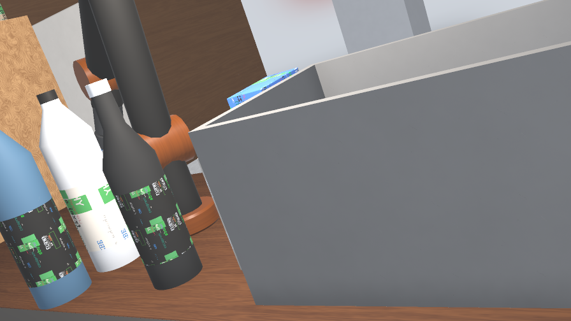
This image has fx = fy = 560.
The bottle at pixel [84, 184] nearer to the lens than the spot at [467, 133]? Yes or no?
no
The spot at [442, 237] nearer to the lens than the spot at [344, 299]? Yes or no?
yes
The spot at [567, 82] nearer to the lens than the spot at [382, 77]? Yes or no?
yes
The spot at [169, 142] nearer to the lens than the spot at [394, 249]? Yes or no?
no
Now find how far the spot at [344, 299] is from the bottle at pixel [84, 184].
about 51.3 centimetres
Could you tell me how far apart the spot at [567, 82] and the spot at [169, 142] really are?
about 68.1 centimetres
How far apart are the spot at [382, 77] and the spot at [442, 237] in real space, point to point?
about 33.3 centimetres
